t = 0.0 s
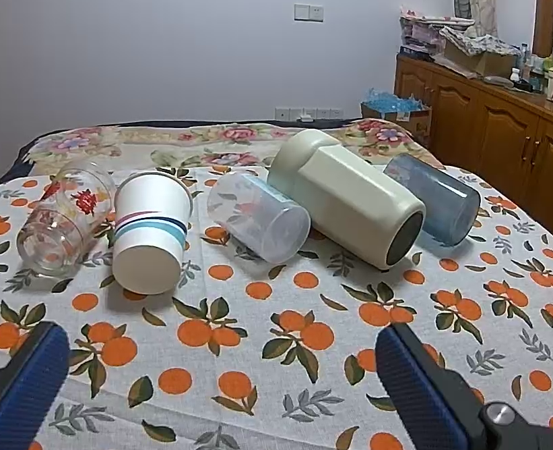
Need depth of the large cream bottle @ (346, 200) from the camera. 13.5 in
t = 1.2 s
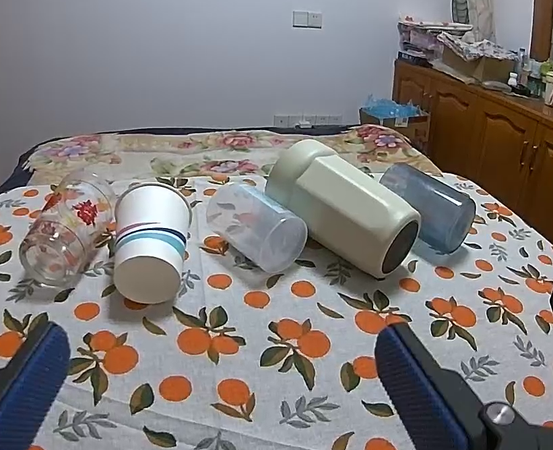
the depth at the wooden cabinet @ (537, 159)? 56.3 in
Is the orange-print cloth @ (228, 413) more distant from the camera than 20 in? no
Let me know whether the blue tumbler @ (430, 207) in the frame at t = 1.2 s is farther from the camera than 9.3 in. yes
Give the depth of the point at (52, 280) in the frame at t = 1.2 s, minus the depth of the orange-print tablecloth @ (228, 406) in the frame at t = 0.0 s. 3.0 in
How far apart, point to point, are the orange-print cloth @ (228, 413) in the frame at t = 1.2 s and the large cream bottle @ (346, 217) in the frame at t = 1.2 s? 7.4 in
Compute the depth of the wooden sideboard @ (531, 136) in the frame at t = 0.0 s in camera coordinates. 56.8 in
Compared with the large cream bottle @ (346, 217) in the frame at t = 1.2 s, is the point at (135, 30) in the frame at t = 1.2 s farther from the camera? yes
